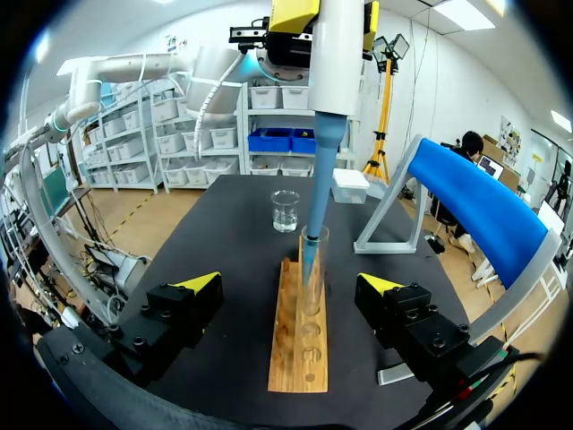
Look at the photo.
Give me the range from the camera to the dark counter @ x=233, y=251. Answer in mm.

395 millimeters.

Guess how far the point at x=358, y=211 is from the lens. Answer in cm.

53.6 centimeters.

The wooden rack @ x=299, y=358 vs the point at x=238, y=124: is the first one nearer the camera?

Yep.

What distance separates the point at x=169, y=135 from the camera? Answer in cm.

170.6 centimeters.

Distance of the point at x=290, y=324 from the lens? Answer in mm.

243 millimeters.

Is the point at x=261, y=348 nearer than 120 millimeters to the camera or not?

Nope.

